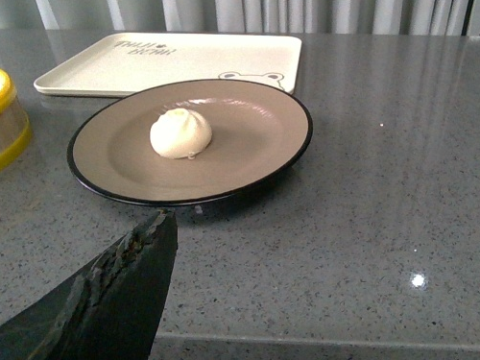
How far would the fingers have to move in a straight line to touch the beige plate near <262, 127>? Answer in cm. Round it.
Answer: 31 centimeters
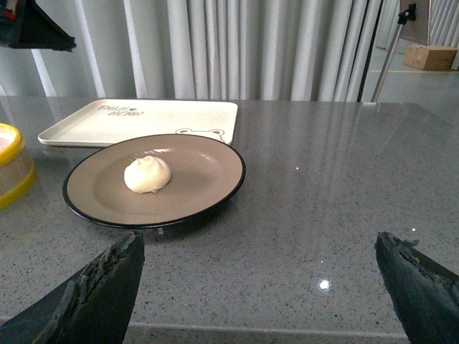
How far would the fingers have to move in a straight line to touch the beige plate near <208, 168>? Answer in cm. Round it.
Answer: 31 centimeters
